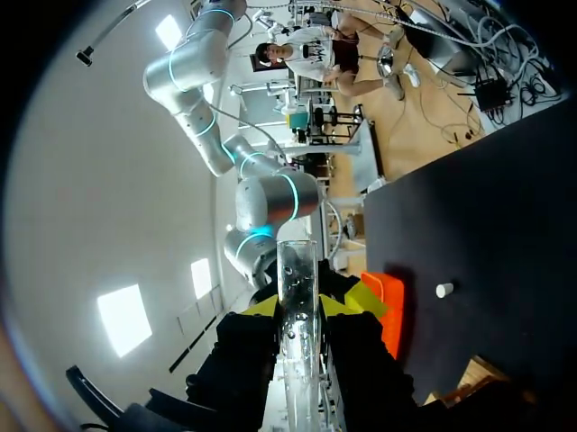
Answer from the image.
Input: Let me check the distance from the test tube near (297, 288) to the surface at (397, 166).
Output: 1.85 metres
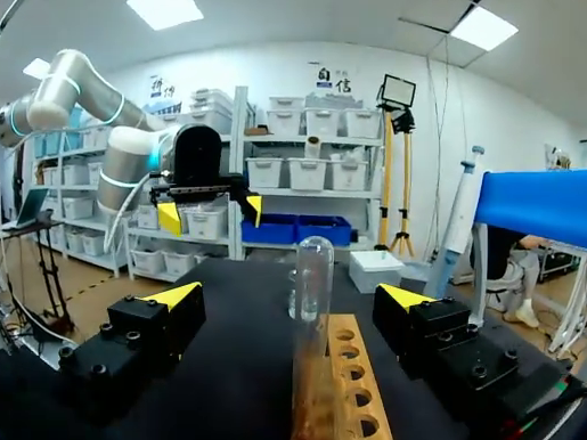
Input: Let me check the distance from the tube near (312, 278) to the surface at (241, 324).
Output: 0.32 metres
